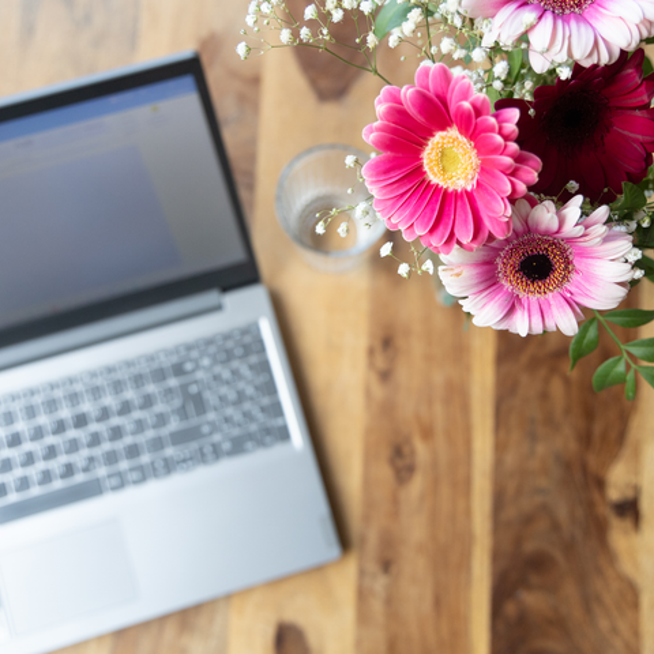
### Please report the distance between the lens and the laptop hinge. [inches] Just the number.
24.9

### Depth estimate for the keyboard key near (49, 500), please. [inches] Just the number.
24.5

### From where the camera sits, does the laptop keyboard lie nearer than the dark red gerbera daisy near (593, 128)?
no

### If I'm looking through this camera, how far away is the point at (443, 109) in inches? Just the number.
14.4

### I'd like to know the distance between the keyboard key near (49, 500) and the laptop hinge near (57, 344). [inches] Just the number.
5.0

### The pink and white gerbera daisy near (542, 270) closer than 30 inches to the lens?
yes

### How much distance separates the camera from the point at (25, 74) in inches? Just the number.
26.9

